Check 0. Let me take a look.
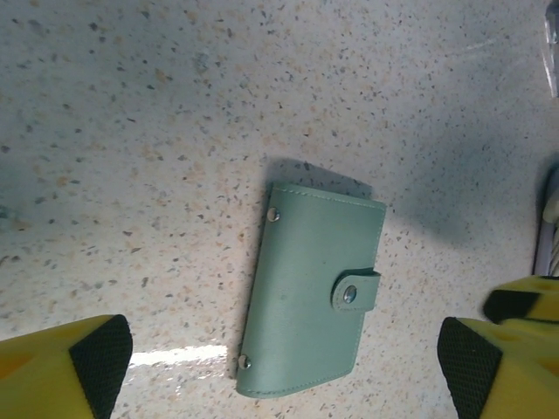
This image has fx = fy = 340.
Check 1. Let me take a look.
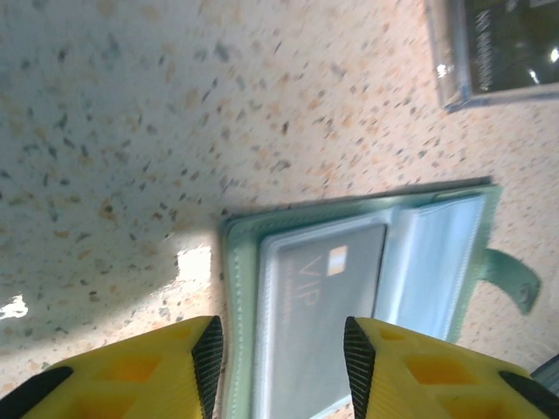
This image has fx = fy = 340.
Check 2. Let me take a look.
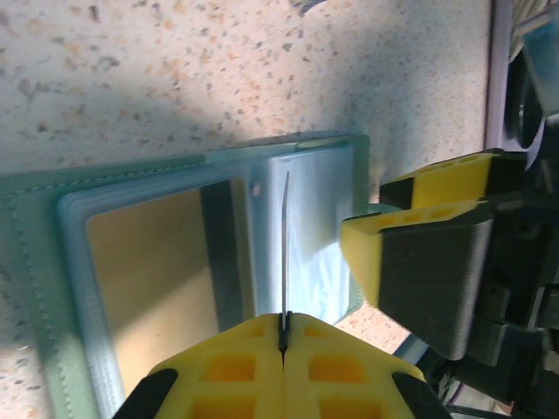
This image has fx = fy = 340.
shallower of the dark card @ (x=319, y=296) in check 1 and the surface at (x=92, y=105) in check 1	the surface at (x=92, y=105) in check 1
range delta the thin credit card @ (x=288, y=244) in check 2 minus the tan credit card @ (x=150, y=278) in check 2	0.04 m
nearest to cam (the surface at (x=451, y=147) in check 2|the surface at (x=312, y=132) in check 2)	the surface at (x=312, y=132) in check 2
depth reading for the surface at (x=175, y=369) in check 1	0.06 m
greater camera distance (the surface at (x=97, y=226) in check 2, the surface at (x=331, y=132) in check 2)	the surface at (x=331, y=132) in check 2
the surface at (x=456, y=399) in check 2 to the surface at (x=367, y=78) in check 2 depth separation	0.20 m
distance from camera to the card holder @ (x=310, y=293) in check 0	0.17 m
